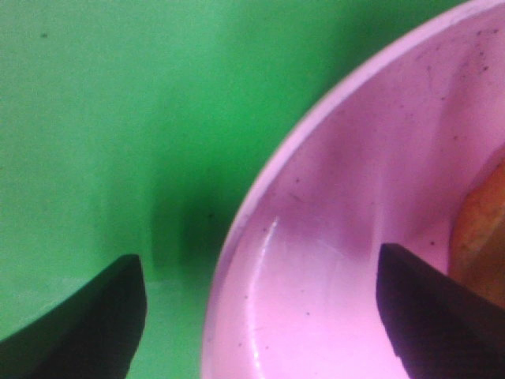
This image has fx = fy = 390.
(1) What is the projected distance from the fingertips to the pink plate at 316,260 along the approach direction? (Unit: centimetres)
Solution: 0.7 centimetres
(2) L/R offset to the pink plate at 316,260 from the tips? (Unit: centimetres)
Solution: 2.0 centimetres right
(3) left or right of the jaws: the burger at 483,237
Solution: Right
